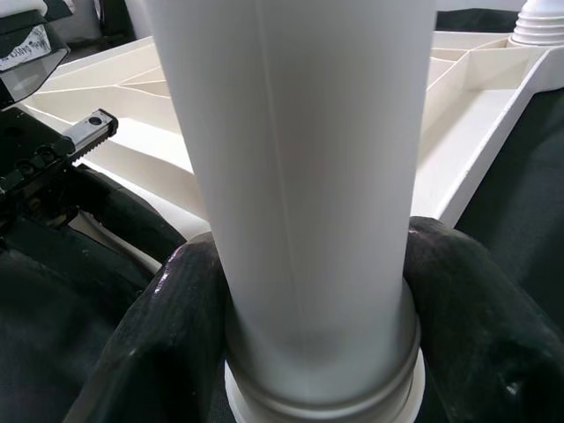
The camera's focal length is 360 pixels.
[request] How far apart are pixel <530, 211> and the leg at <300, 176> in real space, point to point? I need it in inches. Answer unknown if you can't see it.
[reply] 7.2 inches
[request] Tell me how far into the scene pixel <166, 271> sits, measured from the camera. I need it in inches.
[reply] 2.7 inches
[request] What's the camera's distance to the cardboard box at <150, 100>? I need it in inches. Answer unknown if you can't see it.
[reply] unknown
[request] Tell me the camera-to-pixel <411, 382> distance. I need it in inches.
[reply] 3.0 inches
